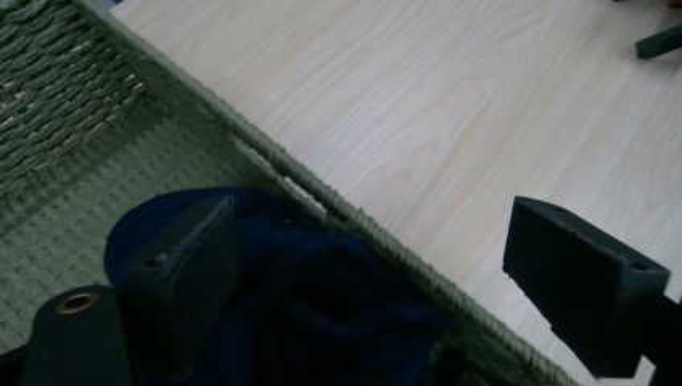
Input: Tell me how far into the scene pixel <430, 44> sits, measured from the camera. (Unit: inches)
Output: 13.9 inches
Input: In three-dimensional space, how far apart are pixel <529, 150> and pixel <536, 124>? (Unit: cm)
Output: 2.9 centimeters
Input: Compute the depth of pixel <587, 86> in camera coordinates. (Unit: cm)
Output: 33.2 centimeters
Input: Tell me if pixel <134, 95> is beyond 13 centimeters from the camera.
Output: yes
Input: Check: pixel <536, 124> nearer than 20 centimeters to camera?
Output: no
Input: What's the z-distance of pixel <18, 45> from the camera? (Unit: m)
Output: 0.227 meters
